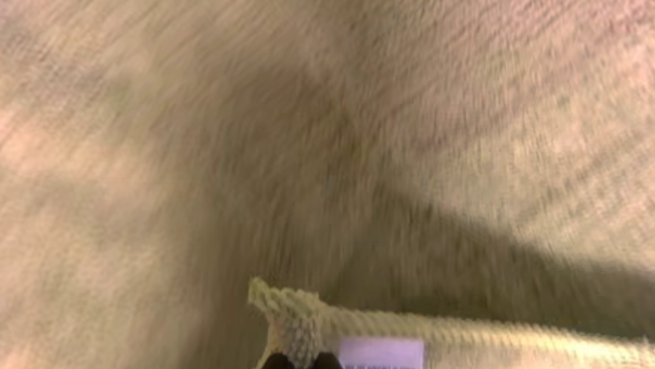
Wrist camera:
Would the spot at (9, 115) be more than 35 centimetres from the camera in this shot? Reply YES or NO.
NO
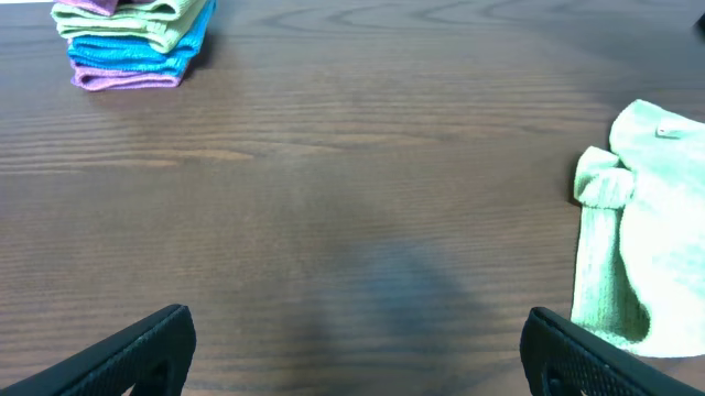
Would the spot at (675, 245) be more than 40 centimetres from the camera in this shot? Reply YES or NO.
NO
